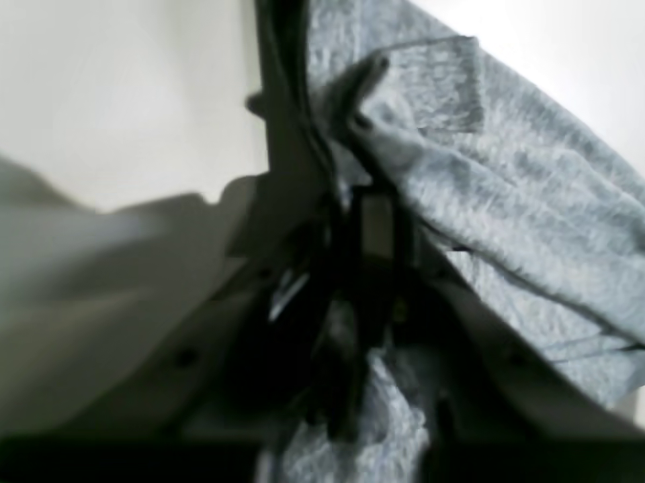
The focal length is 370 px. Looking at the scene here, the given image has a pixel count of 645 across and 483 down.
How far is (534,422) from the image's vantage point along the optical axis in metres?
0.048

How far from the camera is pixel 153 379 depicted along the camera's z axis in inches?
2.37

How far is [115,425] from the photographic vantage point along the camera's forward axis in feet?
0.173

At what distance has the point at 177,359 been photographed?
64 mm

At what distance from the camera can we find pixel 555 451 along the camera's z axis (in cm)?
3.9

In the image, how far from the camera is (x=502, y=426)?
53mm

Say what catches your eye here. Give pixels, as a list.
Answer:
- T-shirt [528, 222]

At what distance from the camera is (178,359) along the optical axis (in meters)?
0.064

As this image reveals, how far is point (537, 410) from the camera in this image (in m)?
0.050
